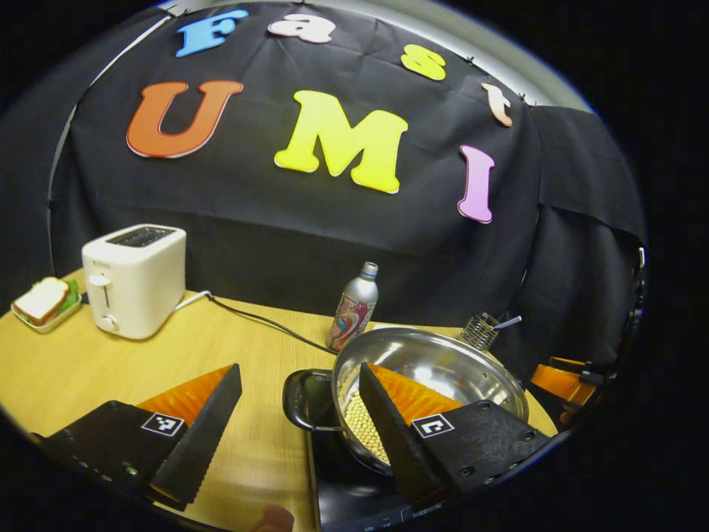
What is the distance between the camera and the white toaster near 136,280? A rough figure will do.
Answer: 0.20 meters
Could you estimate how far the metal bottle near 353,315 is from the camera? A rough figure will do.
Answer: 0.38 meters
What depth does the camera see pixel 200,200 at? A rough figure will do.
Answer: 0.45 meters
